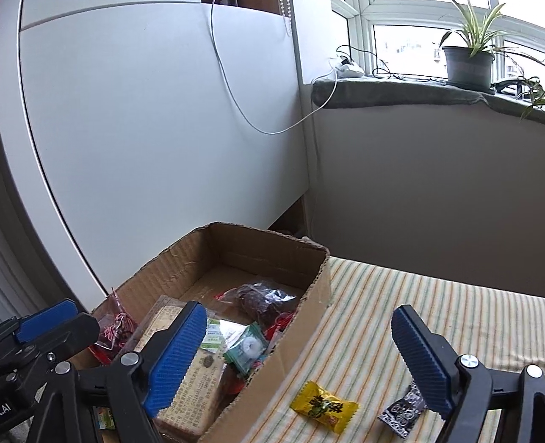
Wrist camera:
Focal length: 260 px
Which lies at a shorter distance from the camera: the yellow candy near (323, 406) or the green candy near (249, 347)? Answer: The yellow candy
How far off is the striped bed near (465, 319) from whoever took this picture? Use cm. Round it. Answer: 19 centimeters
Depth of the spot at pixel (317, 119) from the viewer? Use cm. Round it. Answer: 67 centimeters
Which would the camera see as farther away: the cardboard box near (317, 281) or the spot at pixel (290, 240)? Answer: The spot at pixel (290, 240)
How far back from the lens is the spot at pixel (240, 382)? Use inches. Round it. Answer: 7 inches
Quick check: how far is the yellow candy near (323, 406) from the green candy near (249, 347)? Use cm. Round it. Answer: 7 centimeters
